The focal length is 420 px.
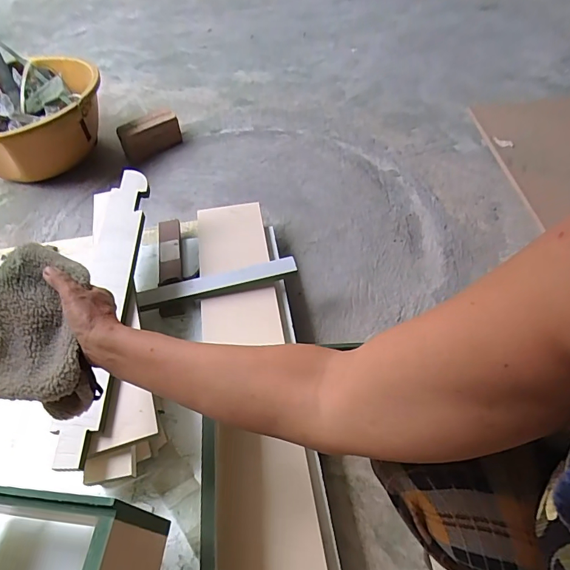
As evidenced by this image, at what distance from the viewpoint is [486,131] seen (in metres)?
1.094

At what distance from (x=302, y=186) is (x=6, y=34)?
1307mm

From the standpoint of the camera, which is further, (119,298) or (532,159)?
(532,159)

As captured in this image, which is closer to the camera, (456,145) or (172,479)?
(172,479)

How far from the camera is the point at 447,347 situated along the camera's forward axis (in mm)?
250

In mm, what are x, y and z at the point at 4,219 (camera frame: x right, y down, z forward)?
(-679, -158, 994)

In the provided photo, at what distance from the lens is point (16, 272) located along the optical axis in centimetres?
42.1

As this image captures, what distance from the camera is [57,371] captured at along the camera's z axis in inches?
15.01

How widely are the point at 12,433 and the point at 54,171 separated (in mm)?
707

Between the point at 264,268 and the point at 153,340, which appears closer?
the point at 153,340

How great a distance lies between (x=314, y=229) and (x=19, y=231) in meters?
0.691

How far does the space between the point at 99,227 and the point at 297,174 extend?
0.524 metres

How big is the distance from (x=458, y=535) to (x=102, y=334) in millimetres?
340

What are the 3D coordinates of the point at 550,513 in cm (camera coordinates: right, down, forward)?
(16.1, 14.0, 25.6)

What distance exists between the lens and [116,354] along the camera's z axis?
383mm

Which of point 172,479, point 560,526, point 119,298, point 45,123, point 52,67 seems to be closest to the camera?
point 560,526

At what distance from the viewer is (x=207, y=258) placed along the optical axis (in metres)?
0.896

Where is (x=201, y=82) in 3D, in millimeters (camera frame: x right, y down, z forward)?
(-270, -639, 1394)

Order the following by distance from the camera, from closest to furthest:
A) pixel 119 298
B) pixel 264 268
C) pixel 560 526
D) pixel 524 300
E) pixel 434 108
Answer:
pixel 524 300 < pixel 560 526 < pixel 119 298 < pixel 264 268 < pixel 434 108

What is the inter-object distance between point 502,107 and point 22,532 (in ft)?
4.331

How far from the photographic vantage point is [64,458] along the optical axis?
1.678 ft

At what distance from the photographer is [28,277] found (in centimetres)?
42.4

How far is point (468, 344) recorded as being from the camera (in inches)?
9.48
